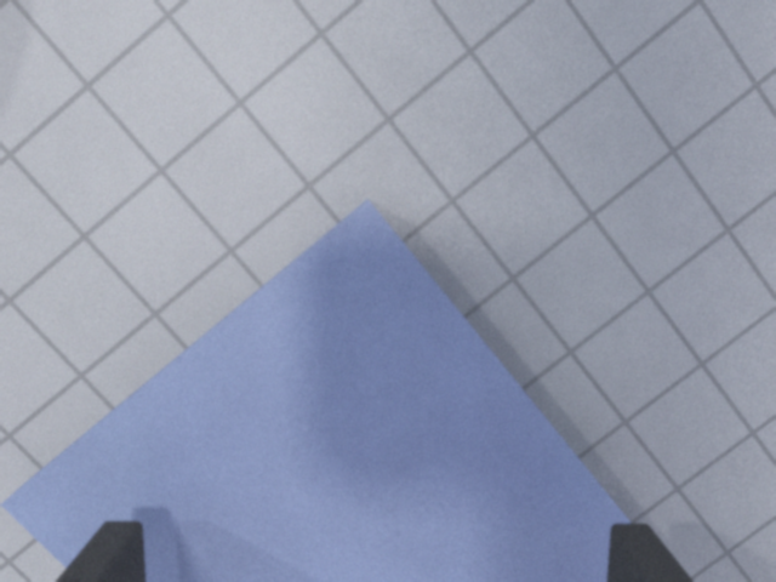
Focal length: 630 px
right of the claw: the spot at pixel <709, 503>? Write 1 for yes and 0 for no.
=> 1
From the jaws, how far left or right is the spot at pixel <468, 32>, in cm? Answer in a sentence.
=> I need to move sideways to line up with the spot at pixel <468, 32>, and the move is 1.5 centimeters right.
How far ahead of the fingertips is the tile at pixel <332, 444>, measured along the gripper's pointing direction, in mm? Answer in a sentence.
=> To be level with the tile at pixel <332, 444>, the gripper must still advance 10 millimeters.
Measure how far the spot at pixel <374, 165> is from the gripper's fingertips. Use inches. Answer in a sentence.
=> The spot at pixel <374, 165> sits 2.5 inches from the gripper's fingertips.
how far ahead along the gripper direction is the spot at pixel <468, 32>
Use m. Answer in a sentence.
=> The spot at pixel <468, 32> lies ahead of the gripper tips, along the gripper axis, by 0.018 meters.
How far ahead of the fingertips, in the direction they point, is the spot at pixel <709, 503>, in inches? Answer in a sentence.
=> Moving straight along its axis, the tool tip reaches the level of the spot at pixel <709, 503> after 0.8 inches.
